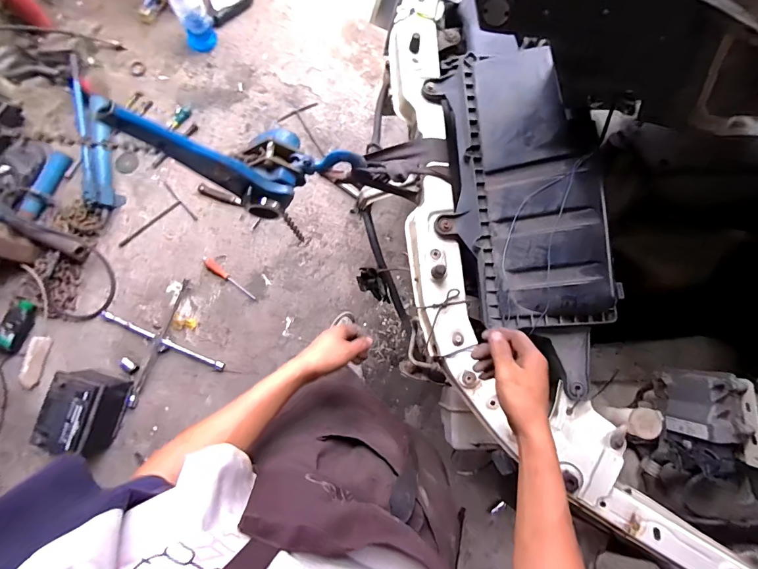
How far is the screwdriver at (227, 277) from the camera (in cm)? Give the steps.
Edge pixels: (204, 257), (252, 300)
Physical size across the line of sight ≈ 26.0 cm
Size in the image = √((252 - 204)² + (300 - 257)²) = 64 px
Focal length ≈ 380 px
Depth = focal length · physical size / size in the image = 380 · 26.0 / 64 = 154.4 cm
